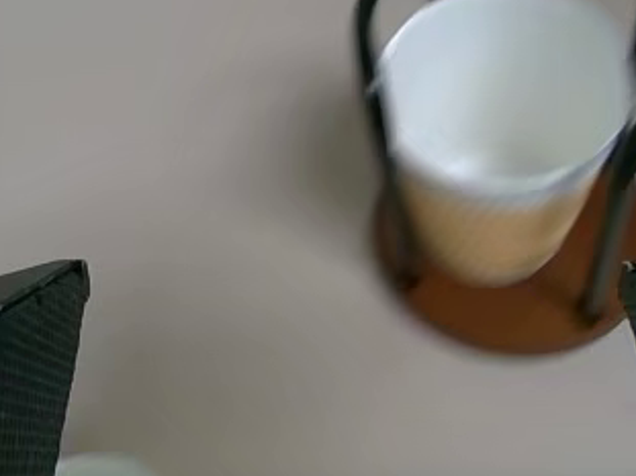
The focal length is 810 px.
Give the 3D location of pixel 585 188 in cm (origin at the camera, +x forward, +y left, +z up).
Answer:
(24.1, -7.8, 1.4)

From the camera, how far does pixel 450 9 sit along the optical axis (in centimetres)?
25.1

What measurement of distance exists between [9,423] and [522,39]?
221 mm

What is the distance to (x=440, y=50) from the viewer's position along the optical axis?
0.851ft

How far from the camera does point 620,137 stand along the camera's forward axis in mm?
220

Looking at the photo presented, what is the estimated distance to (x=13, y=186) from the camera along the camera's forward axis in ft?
1.200

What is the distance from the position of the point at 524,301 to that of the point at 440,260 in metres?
0.034

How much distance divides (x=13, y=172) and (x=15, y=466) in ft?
1.041

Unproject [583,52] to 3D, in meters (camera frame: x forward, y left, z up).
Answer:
(0.251, -0.081, 0.057)

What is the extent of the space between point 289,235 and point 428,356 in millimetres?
75

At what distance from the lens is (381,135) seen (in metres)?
0.231

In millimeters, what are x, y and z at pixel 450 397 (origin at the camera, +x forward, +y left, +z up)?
(297, -48, -58)

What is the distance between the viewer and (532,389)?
29.4 cm

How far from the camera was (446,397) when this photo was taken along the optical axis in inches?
11.71

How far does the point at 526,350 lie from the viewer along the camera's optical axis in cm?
29.4

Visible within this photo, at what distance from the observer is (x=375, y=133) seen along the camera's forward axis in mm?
231
